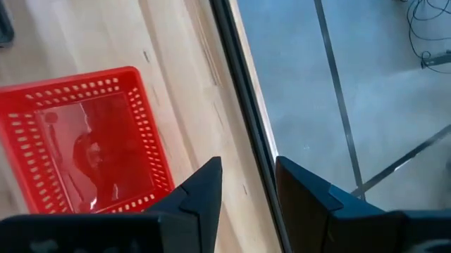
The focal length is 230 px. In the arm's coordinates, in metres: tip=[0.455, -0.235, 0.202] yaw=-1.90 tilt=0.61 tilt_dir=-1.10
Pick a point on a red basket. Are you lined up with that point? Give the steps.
Red basket: at (80, 147)
Going straight down, the gripper lands at: (167, 150)
Gap right in the picture ~ -0.096 m
Gap up in the picture ~ 0.004 m
Picture right, in the arm's axes = (cos(yaw), sin(yaw)) = (cos(-1.90), sin(-1.90)) = (-0.323, -0.946)
Picture up, in the arm's axes = (-sin(yaw), cos(yaw)) = (0.946, -0.323)
Move = gap right * picture right + gap up * picture up = -0.096 * (-0.323, -0.946) + 0.004 * (0.946, -0.323) = (0.035, 0.090) m
Target = tip + move = (0.455, -0.235) + (0.035, 0.090) = (0.490, -0.145) m
Distance to move = sqrt(0.035**2 + 0.090**2) = 0.097 m
Lined up (within 0.02 m)? 0.097 >= 0.02, so no
